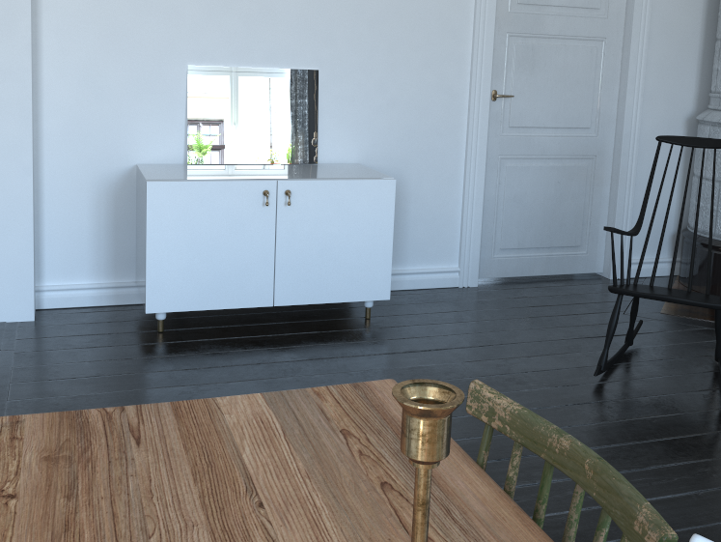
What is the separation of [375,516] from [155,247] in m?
2.84

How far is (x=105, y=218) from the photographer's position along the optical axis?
429 centimetres

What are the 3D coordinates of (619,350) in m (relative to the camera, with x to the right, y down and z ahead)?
(1.19, 0.36, 3.99)

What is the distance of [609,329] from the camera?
12.2ft

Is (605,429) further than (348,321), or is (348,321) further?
(348,321)

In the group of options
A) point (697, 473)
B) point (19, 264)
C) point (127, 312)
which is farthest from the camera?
point (127, 312)

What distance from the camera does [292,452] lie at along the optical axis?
1381 mm

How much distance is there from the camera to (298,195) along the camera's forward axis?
4016mm

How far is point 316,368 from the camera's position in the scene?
3.70m

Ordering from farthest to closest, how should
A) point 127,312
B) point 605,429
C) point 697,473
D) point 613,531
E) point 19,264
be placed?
point 127,312 → point 19,264 → point 605,429 → point 697,473 → point 613,531

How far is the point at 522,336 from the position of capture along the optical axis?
4.24m

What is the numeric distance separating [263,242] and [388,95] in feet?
3.94

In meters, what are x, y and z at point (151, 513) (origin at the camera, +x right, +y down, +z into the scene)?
(-0.28, 0.33, 1.19)

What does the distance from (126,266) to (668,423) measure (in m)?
2.67

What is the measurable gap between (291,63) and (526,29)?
1450mm

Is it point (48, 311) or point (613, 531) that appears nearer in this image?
point (613, 531)

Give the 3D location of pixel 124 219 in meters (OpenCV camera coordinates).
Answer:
(-1.21, -0.26, 4.32)

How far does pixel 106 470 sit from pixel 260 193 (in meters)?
2.73

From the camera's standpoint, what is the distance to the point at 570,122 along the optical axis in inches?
201

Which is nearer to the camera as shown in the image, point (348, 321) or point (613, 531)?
point (613, 531)

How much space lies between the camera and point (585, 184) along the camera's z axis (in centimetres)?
525

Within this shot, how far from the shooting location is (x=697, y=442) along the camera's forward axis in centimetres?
318

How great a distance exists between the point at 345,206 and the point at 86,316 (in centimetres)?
139
